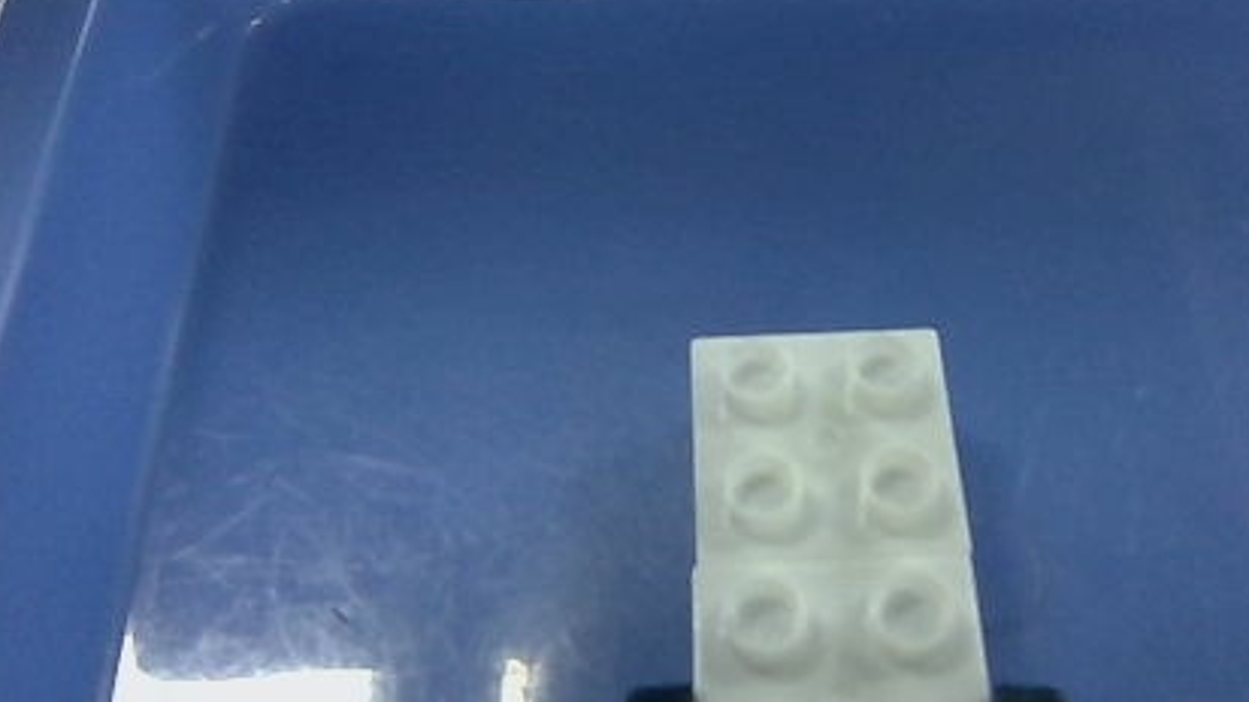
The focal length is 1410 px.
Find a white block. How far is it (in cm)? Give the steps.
Location: (833, 576)
Edge pixels: (694, 618), (978, 608)
Apparent span = √((978 - 694)² + (618 - 608)²) = 284 px
Physical span ≈ 3.2 cm
Depth = focal length × physical span / apparent span = 1410 × 3.2 / 284 = 15.9 cm
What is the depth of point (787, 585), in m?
0.16
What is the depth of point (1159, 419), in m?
0.20
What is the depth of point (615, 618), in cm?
17.9
